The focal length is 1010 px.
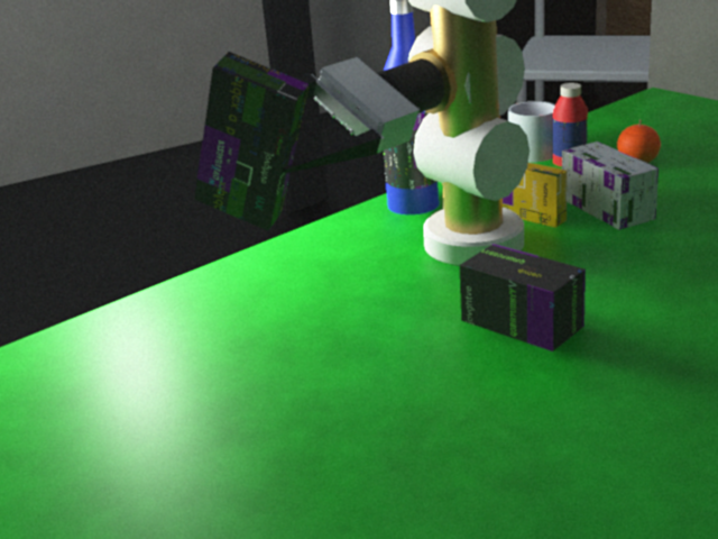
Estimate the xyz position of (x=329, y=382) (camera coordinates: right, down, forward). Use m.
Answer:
(-0.032, 0.120, 1.077)

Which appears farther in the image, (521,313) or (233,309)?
(233,309)

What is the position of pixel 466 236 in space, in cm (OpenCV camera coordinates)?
(13.8, -4.3, 129.7)

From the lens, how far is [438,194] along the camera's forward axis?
1.476m

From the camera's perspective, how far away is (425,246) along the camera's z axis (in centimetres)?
133.9

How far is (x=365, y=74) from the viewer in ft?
3.858

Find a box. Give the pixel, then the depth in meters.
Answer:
[249,139], 1.047 meters

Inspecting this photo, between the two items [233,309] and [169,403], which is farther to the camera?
[233,309]

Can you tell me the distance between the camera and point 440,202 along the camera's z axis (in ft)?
4.897

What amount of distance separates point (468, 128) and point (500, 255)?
180 millimetres

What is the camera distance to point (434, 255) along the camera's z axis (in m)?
1.316

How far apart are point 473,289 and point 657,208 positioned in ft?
1.368

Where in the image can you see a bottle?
[569, 121]

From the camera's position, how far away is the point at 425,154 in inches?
50.60

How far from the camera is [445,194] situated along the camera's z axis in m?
1.302

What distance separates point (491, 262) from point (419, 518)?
1.185 ft

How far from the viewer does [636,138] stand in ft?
5.027

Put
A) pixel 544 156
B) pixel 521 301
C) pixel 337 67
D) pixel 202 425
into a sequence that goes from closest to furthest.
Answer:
pixel 202 425 → pixel 521 301 → pixel 337 67 → pixel 544 156

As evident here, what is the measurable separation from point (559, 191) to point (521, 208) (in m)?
0.066
